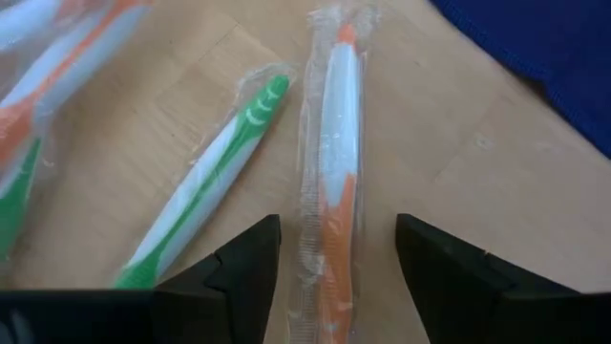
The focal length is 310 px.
Input: If the fingertips moved straight toward the toothbrushes seen at (329, 162) and could travel 40 millimeters, would they reach it? Reply YES or NO.
Output: YES
Input: From the orange-white wrapped toothbrush seen at (336, 143), in which camera directions and by how much does the toothbrushes seen at (329, 162) lie? Left/right, up/down, forward/back please. Give it in millimeters.
Output: left: 2 millimeters / down: 7 millimeters / back: 1 millimeter
